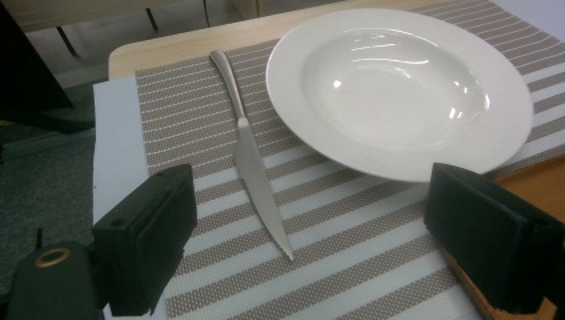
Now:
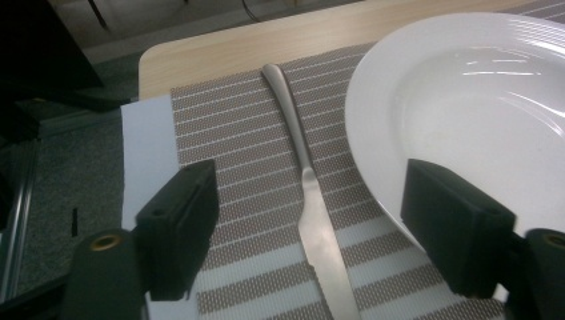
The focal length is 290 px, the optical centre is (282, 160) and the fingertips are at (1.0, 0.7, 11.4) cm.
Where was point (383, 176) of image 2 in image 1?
[299, 120]
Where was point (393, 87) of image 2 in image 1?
[303, 59]
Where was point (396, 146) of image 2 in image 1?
[306, 99]
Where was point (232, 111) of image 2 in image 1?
[186, 84]
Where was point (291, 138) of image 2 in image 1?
[231, 99]
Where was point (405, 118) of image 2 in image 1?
[314, 81]
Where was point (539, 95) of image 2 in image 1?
[400, 59]
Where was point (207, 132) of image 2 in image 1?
[165, 99]
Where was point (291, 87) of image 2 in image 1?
[233, 66]
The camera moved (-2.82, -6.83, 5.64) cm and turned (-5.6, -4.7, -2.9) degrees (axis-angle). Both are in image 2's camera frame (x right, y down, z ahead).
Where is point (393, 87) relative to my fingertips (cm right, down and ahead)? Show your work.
Match in image 1: (303, 59)
Lens distortion: small
Corrected for the turn = (303, 59) rotated by (5.6, 4.7, 2.9) degrees = (335, 27)
Shift in y = 27 - 87 = -60 px
Pixels from centre = 27 - 160 = -133 px
Depth = (focal length × move down - pixels from centre × move ahead) / shift = (290 × (-6.83) - (-133) × 5.64) / (-60) = (-1980.7 - (-750.12)) / (-60) = -1230.58 / (-60) = 20.5 cm
Right of the camera = (x - centre x) × depth / focal length = (393 - 282) × 20.5 / 290 = 7.8 cm
Down from the camera = (y - centre y) × depth / focal length = (87 - 160) × 20.5 / 290 = -5.2 cm
Offset = (right, down, depth) - fingertips = (7.8, -5.2, 20.5) - (1.0, 0.7, 11.4) = (6.8, -5.9, 9.1) cm
Between the fingers? no
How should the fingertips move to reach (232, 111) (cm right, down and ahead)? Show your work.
Match in image 1: (186, 84)
Lens distortion: small
Corrected for the turn = (186, 84) rotated by (5.6, 4.7, 2.9) degrees = (214, 51)
Shift in y = 51 - 111 = -60 px
Pixels from centre = 51 - 160 = -109 px
Depth = (focal length × move down - pixels from centre × move ahead) / shift = (290 × (-6.83) - (-109) × 5.64) / (-60) = (-1980.7 - (-614.76)) / (-60) = -1365.94 / (-60) = 22.8 cm
Right of the camera = (x - centre x) × depth / focal length = (232 - 282) × 22.8 / 290 = -3.9 cm
Down from the camera = (y - centre y) × depth / focal length = (111 - 160) × 22.8 / 290 = -3.9 cm
Offset = (right, down, depth) - fingertips = (-3.9, -3.9, 22.8) - (1.0, 0.7, 11.4) = (-4.9, -4.6, 11.4) cm
Between the fingers? no
